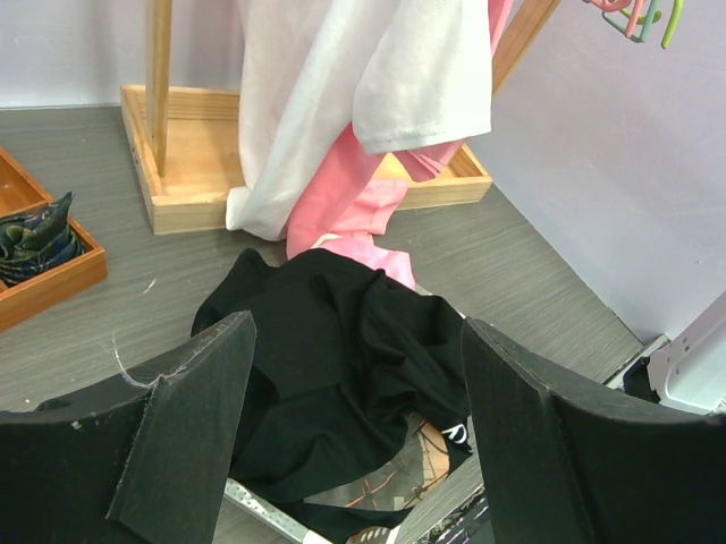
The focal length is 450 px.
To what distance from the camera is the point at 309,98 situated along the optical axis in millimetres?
395

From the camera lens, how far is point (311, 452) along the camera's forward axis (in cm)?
32.2

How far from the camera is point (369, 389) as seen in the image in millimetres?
356

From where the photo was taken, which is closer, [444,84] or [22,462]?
[22,462]

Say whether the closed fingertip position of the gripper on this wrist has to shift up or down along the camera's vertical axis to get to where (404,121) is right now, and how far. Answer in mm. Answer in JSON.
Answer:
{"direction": "up", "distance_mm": 131}

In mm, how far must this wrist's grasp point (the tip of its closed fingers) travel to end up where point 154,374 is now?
72

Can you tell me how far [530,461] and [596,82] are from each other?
0.853m

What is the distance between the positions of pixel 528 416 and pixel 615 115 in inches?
32.66

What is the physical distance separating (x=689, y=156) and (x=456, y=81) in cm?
58.8

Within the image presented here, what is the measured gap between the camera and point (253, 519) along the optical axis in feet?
1.305

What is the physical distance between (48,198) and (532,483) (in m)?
0.546

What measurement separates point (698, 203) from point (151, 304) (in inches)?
31.76

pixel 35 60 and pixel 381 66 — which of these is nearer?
pixel 381 66

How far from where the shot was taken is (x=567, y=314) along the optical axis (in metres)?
0.729

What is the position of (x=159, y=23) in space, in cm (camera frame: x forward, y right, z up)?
(43.4, -20.1, 24.8)

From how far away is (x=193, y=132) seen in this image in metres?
0.671

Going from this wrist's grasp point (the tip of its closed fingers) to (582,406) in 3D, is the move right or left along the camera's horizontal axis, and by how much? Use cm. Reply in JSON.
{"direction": "right", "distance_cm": 3.9}

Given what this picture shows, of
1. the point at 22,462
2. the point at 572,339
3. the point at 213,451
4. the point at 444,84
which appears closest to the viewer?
the point at 22,462

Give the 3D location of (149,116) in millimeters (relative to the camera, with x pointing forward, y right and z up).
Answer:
(530, -257, 190)

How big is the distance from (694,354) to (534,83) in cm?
60.9

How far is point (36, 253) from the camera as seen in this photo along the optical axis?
41.9cm

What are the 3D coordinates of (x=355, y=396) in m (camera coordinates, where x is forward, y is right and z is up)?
(0.358, -0.006, -0.098)

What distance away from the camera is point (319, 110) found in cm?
40.2

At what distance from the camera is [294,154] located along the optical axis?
0.443 metres

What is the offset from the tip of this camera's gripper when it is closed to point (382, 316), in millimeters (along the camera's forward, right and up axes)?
(206, 18, -17)

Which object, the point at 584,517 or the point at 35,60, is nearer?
the point at 584,517

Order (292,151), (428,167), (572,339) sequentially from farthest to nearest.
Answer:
(572,339), (292,151), (428,167)
